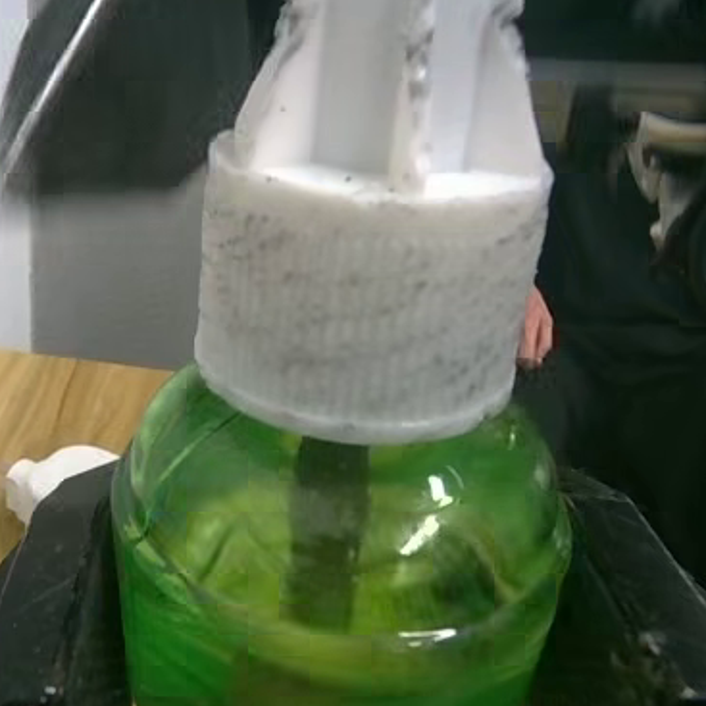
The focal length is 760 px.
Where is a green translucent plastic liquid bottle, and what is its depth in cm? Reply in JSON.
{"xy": [422, 587], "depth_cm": 6.3}
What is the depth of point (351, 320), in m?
0.06
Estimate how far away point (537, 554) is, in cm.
6.6
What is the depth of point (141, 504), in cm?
6.8
